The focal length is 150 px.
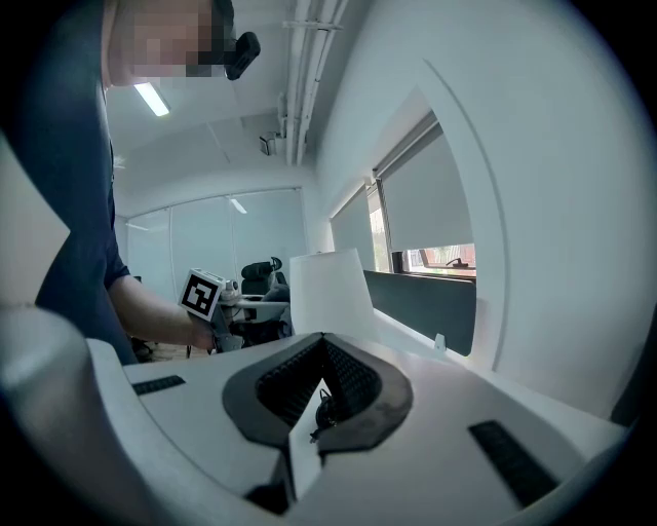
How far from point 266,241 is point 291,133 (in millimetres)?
1698

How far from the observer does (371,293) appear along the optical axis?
3.255 ft

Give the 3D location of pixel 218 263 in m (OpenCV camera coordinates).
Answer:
(-1.859, 0.060, 2.310)

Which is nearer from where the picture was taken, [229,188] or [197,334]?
[197,334]

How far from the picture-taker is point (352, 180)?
1.294 metres

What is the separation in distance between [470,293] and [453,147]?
47.4 cm

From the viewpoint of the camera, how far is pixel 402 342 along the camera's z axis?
22.90 inches

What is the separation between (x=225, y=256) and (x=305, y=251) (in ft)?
4.505

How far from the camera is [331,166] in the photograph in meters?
1.698

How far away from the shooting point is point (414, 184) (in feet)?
2.611

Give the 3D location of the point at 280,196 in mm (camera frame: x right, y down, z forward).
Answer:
(-816, -1094, 2515)

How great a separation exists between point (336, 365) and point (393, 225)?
1.140 metres

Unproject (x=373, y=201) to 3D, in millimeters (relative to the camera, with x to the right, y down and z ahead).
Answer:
(391, -503, 1269)

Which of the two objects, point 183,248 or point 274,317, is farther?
point 183,248

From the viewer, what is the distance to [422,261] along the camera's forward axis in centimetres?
125.5

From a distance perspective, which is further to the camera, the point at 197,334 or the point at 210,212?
the point at 210,212

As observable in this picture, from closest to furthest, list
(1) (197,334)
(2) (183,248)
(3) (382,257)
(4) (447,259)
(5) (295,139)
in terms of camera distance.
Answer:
(1) (197,334)
(4) (447,259)
(3) (382,257)
(5) (295,139)
(2) (183,248)

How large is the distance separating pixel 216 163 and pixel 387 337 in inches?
140.51

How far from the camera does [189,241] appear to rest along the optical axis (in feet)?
7.200

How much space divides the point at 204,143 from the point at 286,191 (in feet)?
6.804

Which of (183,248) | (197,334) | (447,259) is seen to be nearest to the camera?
(197,334)

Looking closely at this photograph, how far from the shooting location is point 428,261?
1.204m

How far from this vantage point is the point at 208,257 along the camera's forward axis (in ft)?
7.466
